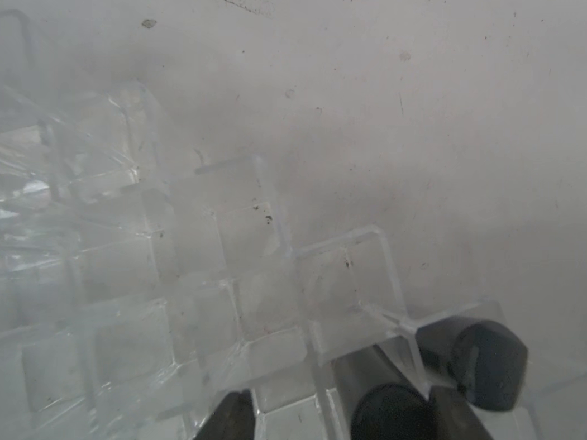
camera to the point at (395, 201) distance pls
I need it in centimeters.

17.7 centimeters

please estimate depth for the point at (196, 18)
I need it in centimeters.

18.3 centimeters

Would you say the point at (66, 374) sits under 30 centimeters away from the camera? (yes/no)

Yes

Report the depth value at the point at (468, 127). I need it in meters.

0.184 meters

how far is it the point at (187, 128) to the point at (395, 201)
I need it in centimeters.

10.4 centimeters

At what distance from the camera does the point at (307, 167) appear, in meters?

0.177 meters

